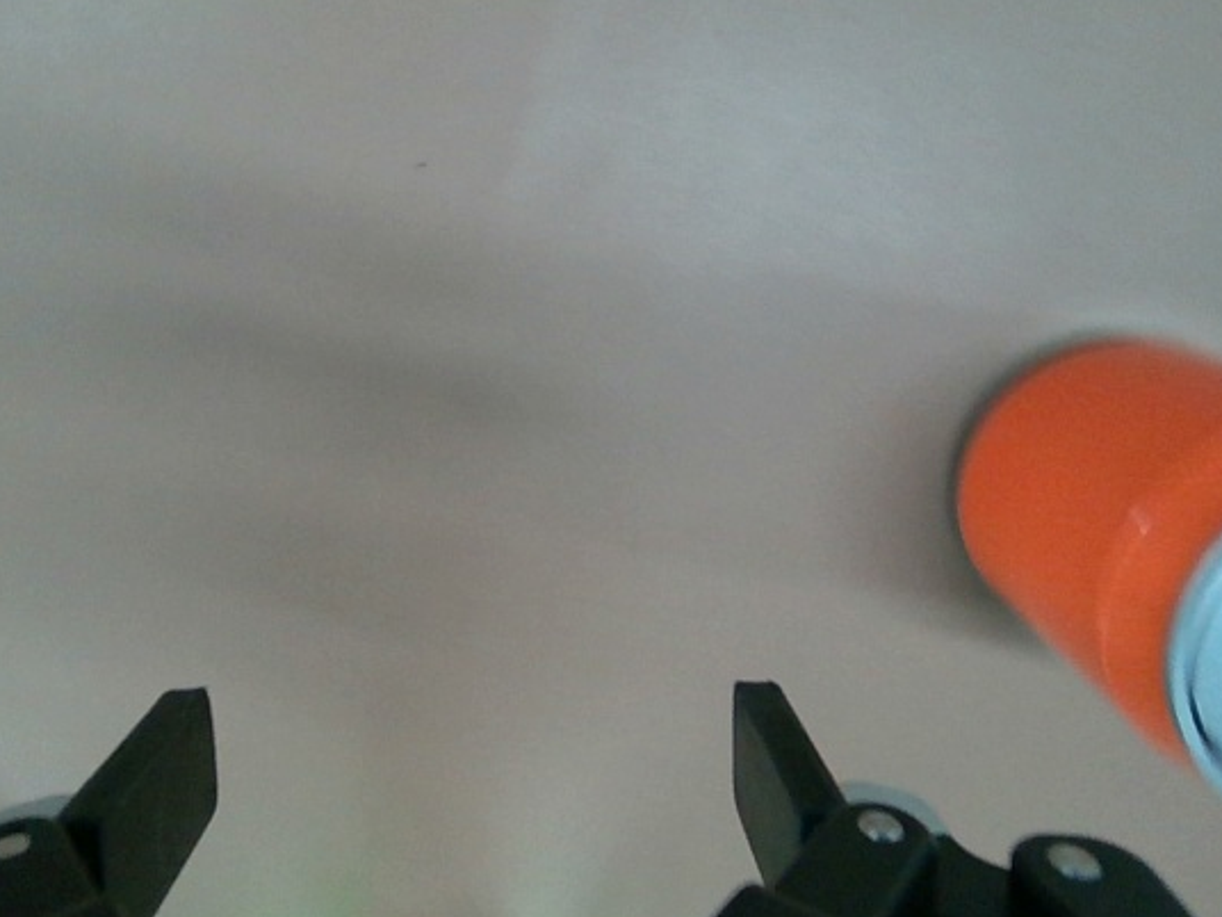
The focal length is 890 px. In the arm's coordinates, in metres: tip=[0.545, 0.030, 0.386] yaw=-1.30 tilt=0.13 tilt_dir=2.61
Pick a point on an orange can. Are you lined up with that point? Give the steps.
Orange can: pixel (1106, 468)
Where the gripper would land: (566, 348)
Offset right in the image ≈ 0.257 m
Offset up in the image ≈ -0.034 m
Image right, in the arm's axes = (cos(yaw), sin(yaw)) = (cos(-1.30), sin(-1.30)) = (0.267, -0.964)
Image up, in the arm's axes = (-sin(yaw), cos(yaw)) = (0.964, 0.267)
Move = offset right · image right + offset up · image up = 0.257 · (0.267, -0.964) + (-0.034) · (0.964, 0.267) = (0.036, -0.257) m
Target = tip + move = (0.545, 0.030) + (0.036, -0.257) = (0.581, -0.227) m
Length of the move = √(0.036² + (-0.257)²) = 0.260 m
Lined up (within 0.02 m)? 0.260 ≥ 0.02, so no
